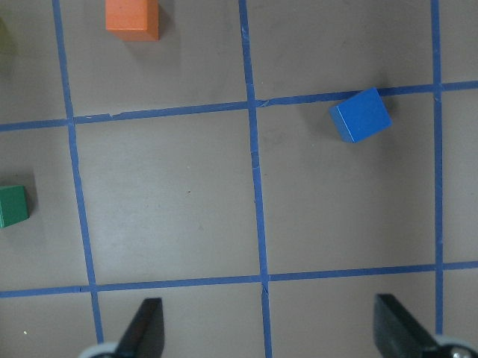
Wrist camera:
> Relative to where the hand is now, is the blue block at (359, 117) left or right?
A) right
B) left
A) right
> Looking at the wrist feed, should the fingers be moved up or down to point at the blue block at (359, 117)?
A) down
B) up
B) up
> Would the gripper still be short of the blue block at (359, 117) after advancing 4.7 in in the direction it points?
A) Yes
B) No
A) Yes
